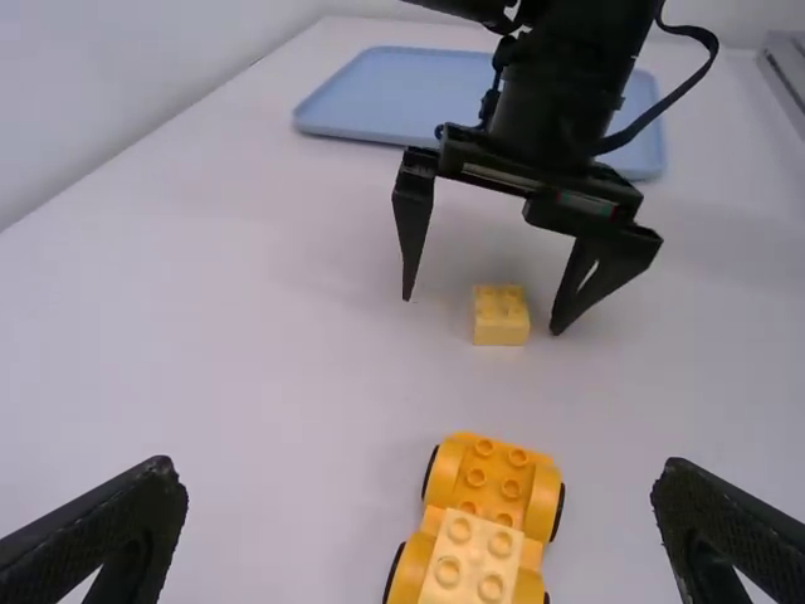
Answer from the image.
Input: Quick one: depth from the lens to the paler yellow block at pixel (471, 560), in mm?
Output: 180 mm
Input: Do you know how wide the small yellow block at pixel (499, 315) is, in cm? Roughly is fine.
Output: 3 cm
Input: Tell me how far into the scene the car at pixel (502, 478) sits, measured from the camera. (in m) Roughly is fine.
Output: 0.22 m
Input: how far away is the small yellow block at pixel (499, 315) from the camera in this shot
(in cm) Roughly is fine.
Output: 30 cm
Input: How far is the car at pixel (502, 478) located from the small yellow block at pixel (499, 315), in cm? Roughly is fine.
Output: 11 cm
